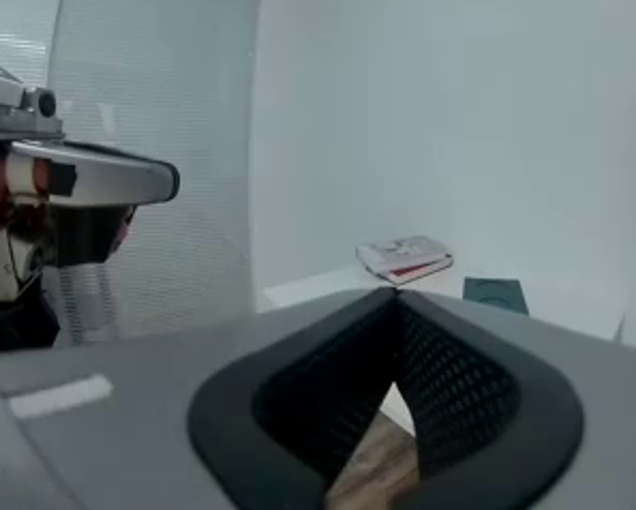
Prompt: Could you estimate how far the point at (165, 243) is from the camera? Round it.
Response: Approximately 6 ft

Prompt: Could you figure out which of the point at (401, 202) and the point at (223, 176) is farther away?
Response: The point at (223, 176)

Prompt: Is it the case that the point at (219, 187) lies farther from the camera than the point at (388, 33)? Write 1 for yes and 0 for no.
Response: 1

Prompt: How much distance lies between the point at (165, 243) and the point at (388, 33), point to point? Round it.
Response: Approximately 5 ft

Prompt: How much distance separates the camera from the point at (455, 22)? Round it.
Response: Approximately 3 ft

